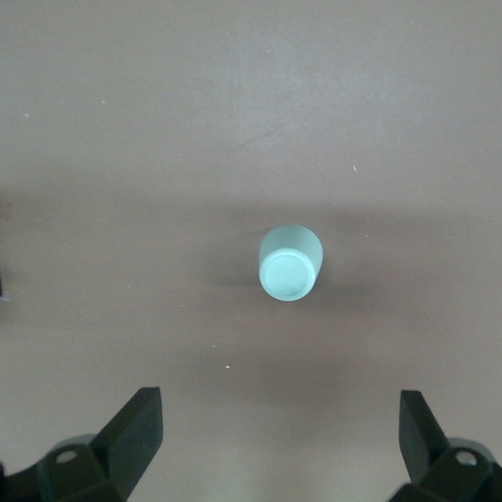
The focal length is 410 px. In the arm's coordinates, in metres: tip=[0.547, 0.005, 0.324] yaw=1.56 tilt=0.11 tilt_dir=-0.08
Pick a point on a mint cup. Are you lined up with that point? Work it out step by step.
Mint cup: pixel (290, 263)
Where the gripper would land: (300, 257)
Gap right in the image ≈ -0.011 m
Gap up in the image ≈ -0.006 m
Image right, in the arm's axes = (cos(yaw), sin(yaw)) = (cos(1.56), sin(1.56)) = (0.011, 1.000)
Image up, in the arm's axes = (-sin(yaw), cos(yaw)) = (-1.000, 0.011)
Move = gap right × image right + gap up × image up = -0.011 × (0.011, 1.000) + (-0.006) × (-1.000, 0.011) = (0.006, -0.011) m
Goal = tip + move = (0.547, 0.005) + (0.006, -0.011) = (0.553, -0.006) m
Length of the move = √(0.006² + (-0.011)²) = 0.013 m
Lined up (within 0.02 m)? 0.013 < 0.02, so yes
